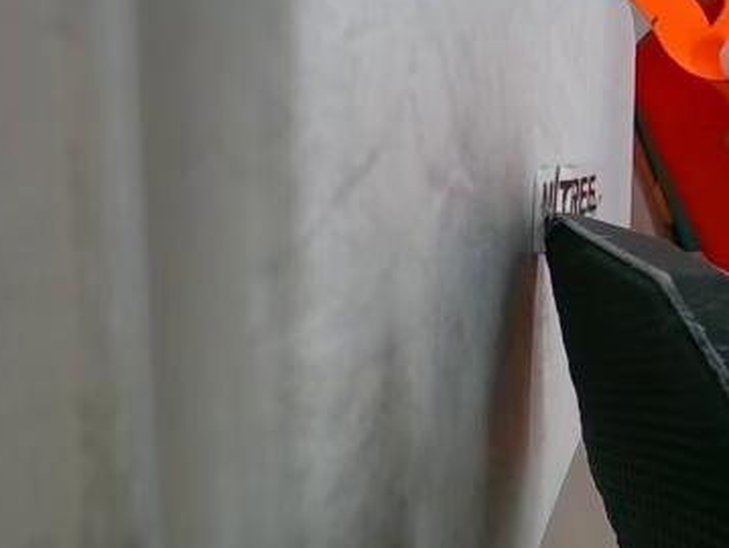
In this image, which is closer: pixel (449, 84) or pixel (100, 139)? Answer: pixel (100, 139)
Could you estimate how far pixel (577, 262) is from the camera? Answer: approx. 92 millimeters
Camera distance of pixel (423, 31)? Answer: approx. 66 millimeters
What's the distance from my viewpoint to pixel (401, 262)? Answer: approx. 64 millimeters
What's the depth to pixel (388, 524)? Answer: approx. 64 millimeters
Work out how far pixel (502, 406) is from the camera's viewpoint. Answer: approx. 95 millimeters
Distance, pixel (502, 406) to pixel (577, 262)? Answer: approx. 18 millimeters
